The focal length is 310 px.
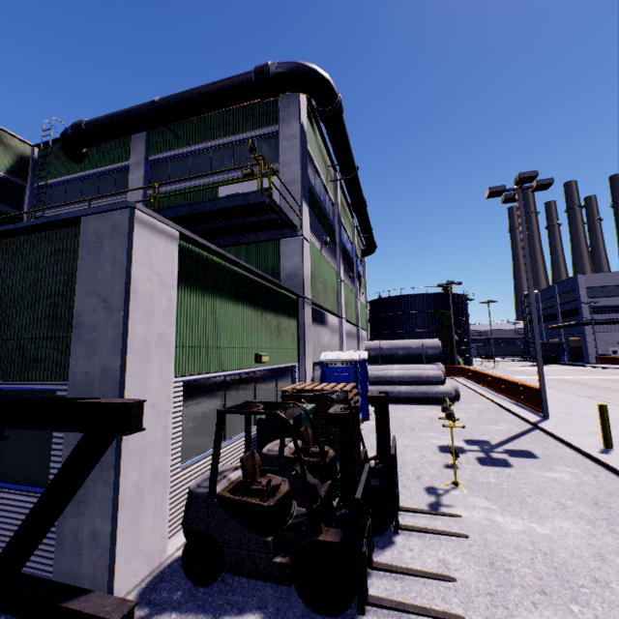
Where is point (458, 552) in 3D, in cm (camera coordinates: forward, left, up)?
(459, -221, -360)

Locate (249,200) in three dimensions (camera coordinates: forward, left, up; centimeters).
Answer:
(957, 187, 336)

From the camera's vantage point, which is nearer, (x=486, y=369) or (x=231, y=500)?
(x=231, y=500)

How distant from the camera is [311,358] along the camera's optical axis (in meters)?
12.5

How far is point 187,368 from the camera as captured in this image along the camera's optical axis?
557cm

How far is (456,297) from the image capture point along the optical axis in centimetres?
5209

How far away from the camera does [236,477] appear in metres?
4.73

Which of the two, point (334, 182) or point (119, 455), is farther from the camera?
point (334, 182)

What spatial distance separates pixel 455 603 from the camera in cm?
368

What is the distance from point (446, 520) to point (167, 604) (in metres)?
4.46

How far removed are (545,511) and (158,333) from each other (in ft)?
24.6

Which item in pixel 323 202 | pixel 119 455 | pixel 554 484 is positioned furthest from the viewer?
pixel 323 202

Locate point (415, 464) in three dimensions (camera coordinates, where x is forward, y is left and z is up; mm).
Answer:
(8125, -2780, -4075)

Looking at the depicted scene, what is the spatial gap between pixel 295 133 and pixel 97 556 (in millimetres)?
13986

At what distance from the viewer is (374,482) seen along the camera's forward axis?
207 inches

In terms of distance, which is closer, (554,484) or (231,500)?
(231,500)

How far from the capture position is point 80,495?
3.98 meters

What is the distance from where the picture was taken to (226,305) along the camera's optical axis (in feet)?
22.9

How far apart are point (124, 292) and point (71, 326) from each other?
1.29 m

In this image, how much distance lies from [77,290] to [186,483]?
3.61 metres

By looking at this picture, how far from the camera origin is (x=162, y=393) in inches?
183

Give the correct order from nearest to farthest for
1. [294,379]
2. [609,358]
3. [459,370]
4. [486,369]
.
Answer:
[294,379] < [459,370] < [486,369] < [609,358]

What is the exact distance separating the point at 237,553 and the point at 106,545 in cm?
158
